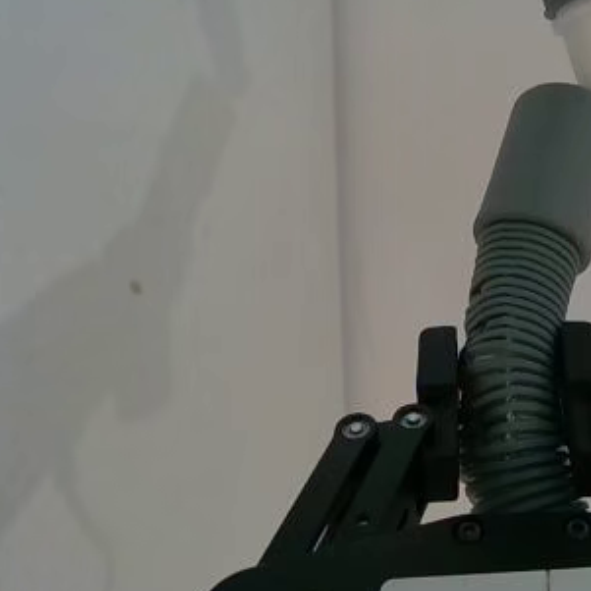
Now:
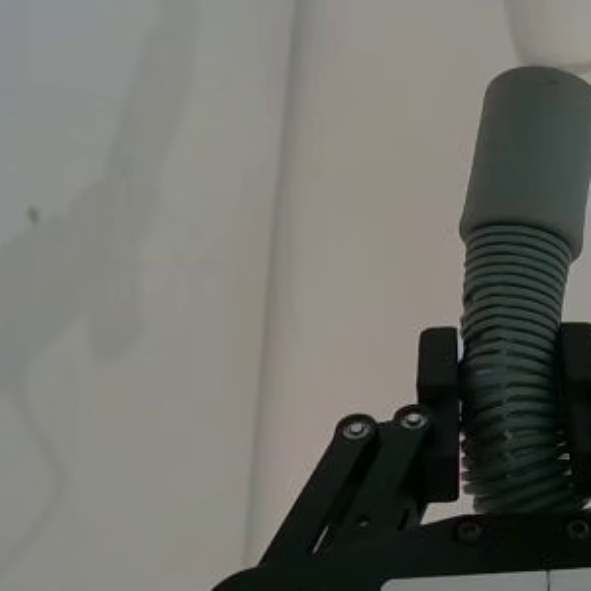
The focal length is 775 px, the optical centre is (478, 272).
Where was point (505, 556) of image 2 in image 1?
on the gripper
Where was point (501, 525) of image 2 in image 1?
on the gripper
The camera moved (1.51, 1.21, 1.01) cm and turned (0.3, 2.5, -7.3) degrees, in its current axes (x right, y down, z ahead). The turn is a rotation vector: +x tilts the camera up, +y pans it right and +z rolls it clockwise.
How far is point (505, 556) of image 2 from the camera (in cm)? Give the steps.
In image 1: it moves with the camera, so can't triangulate
Depth ≈ 11.3 cm
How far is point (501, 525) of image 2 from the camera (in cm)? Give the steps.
In image 1: it moves with the camera, so can't triangulate
Depth ≈ 12.0 cm
